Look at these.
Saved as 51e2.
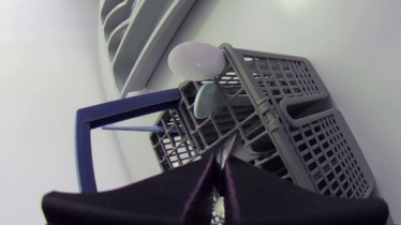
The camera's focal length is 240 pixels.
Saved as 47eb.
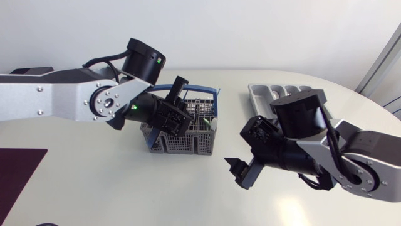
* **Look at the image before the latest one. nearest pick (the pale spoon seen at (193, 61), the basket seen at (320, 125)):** pale spoon
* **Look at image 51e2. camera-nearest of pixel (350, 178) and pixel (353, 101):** pixel (350, 178)
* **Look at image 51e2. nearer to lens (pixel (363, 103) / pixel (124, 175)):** pixel (363, 103)
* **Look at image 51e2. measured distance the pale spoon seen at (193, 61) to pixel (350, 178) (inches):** 5.8
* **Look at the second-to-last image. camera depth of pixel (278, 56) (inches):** 7.5
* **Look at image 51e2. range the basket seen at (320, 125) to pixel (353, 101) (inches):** 2.4
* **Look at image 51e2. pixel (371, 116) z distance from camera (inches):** 7.2
